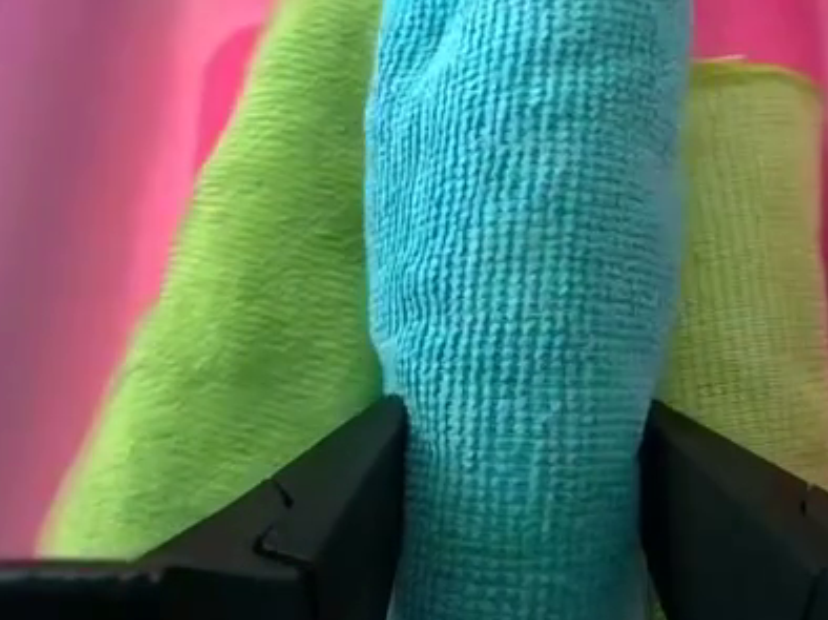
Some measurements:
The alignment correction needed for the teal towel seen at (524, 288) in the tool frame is 0.003 meters left and 0.027 meters up.
